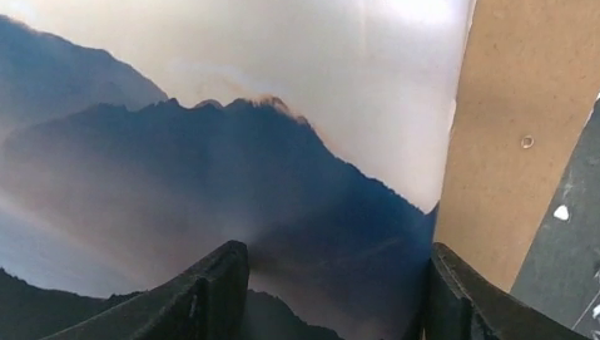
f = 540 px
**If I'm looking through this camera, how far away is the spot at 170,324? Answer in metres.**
0.090

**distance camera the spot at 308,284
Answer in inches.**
6.4

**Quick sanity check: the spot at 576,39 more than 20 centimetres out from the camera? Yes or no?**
No

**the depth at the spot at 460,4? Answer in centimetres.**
15.2

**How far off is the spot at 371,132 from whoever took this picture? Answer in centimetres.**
15.5

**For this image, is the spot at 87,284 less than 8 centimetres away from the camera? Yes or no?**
No

